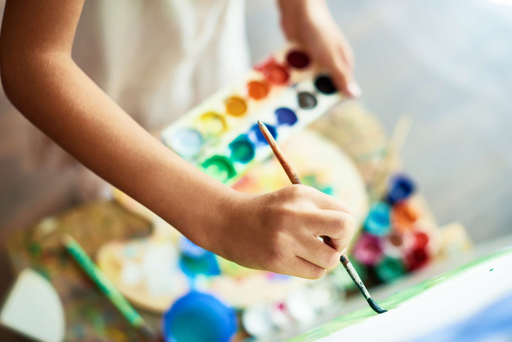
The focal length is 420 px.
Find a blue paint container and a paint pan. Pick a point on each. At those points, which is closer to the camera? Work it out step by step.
Blue paint container: at (196, 260), depth ≈ 43.8 cm
Paint pan: at (219, 167), depth ≈ 36.6 cm
Depths: 36.6 < 43.8
Closer to the camera: paint pan
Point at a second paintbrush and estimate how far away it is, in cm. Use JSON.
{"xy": [297, 180], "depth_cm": 27.0}
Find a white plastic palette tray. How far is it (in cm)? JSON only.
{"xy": [248, 103], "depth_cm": 39.5}
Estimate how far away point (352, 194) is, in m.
0.495
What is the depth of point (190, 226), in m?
0.275
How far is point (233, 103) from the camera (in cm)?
39.1
